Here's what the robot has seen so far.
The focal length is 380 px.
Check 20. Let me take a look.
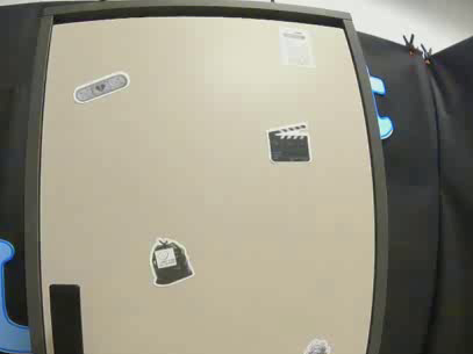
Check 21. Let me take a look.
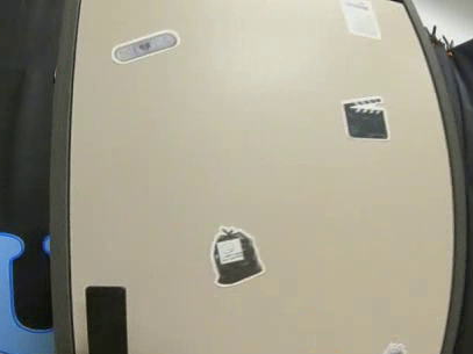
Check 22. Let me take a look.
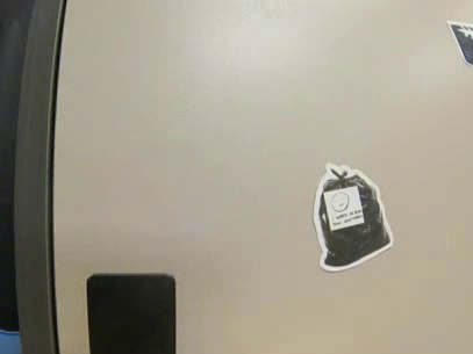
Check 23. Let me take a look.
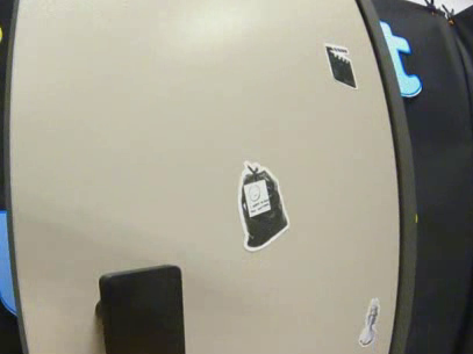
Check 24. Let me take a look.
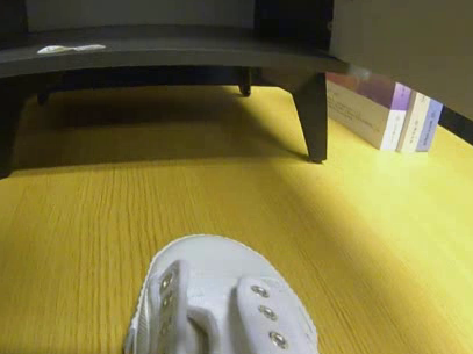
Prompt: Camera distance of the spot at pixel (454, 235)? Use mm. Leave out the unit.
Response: 311

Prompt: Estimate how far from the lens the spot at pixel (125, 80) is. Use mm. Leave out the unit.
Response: 590

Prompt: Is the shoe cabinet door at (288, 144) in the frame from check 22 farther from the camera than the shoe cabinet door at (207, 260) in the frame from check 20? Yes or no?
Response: no

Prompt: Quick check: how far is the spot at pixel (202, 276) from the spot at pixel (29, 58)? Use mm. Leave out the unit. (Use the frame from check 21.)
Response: 727

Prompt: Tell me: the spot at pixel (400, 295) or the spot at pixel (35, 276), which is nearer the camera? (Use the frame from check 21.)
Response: spot at pixel (400, 295)

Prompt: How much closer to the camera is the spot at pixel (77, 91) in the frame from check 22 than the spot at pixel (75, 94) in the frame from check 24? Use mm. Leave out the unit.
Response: 388

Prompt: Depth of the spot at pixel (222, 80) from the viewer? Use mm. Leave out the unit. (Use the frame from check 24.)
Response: 639

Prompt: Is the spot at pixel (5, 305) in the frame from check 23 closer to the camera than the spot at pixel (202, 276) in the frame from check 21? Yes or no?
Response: no

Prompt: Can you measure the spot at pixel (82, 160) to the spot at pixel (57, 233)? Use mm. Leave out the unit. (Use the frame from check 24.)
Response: 123

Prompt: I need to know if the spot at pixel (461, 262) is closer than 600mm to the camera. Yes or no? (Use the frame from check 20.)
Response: no

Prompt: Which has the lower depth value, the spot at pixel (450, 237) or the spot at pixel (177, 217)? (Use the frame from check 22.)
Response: spot at pixel (177, 217)

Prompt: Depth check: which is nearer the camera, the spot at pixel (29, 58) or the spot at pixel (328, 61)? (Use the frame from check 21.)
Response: spot at pixel (328, 61)

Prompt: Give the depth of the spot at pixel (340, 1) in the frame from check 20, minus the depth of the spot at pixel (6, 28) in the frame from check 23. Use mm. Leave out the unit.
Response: 462

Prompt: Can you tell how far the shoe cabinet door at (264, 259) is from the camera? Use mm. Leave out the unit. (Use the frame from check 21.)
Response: 292

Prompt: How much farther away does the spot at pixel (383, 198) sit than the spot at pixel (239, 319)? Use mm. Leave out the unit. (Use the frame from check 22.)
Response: 25

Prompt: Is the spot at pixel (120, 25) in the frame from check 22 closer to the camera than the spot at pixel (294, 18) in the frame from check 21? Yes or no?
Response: yes

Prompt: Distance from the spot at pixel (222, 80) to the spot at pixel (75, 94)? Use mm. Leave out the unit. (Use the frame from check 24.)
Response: 246

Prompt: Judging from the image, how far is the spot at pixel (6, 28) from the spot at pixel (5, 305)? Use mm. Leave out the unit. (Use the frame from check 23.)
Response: 790

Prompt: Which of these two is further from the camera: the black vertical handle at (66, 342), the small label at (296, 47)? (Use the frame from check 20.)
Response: small label

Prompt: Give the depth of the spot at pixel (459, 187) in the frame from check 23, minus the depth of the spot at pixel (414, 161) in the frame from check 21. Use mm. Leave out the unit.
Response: 652

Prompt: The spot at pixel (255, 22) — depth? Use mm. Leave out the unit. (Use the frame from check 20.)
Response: 412

